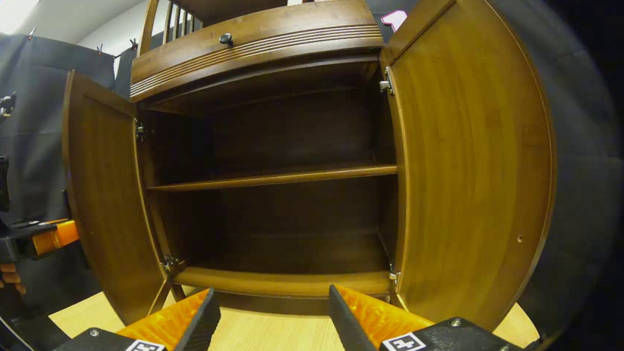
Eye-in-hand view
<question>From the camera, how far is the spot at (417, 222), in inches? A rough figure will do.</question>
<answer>13 inches from the camera.</answer>
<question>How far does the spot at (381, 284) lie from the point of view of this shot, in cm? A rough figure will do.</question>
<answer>Maybe 45 centimetres.</answer>
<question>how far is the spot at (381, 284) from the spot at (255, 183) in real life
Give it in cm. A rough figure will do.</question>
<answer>Estimated: 37 centimetres.</answer>
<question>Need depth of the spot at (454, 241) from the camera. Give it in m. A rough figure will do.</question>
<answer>Roughly 0.22 metres.</answer>
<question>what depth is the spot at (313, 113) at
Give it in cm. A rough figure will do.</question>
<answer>Somewhere near 77 centimetres.</answer>
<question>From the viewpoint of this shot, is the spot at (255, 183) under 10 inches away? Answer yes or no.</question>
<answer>No.</answer>
